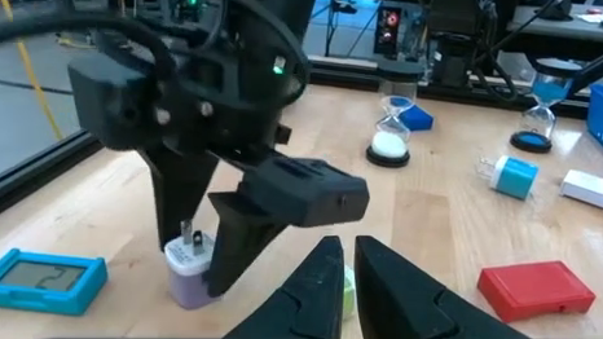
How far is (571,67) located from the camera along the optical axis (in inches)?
17.55

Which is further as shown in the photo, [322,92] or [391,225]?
[322,92]

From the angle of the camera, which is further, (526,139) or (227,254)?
(526,139)

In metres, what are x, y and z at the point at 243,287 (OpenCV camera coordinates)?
(-0.037, 0.077, 0.272)

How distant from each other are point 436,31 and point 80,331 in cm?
56.5

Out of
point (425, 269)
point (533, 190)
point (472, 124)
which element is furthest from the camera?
point (472, 124)

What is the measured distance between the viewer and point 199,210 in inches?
13.60

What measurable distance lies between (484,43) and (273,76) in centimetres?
49.3

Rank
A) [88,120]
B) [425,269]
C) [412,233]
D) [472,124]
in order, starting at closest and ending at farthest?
[88,120] < [425,269] < [412,233] < [472,124]

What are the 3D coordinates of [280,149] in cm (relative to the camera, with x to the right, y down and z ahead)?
(-2.3, -2.1, 45.5)

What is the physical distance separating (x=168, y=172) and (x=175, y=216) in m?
0.03

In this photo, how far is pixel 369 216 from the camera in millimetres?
350

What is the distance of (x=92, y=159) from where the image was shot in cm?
41.2

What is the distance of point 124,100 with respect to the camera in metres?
0.17

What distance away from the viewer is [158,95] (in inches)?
7.27

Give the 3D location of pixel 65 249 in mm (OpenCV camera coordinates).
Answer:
(-166, 56, 294)

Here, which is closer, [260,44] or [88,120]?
[88,120]

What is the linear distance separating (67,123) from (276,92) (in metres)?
2.47

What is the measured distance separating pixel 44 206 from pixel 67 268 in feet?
0.35

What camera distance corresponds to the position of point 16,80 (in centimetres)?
291.8

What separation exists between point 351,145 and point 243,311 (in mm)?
260

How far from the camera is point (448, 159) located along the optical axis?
0.45 meters

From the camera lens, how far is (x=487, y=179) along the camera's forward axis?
1.361 feet
